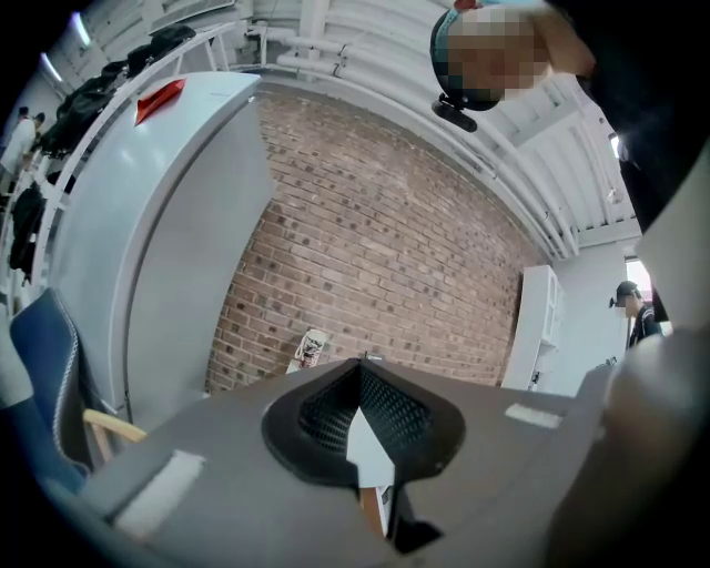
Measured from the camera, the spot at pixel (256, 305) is 714 millimeters away.
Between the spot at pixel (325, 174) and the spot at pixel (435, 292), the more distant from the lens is the spot at pixel (435, 292).
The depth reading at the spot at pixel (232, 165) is 347 millimeters.
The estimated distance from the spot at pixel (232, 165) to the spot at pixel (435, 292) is 1093 millimeters.
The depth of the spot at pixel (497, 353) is 1119 millimeters.
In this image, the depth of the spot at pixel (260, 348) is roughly 703 millimeters.
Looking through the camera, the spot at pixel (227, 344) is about 663 millimeters away.
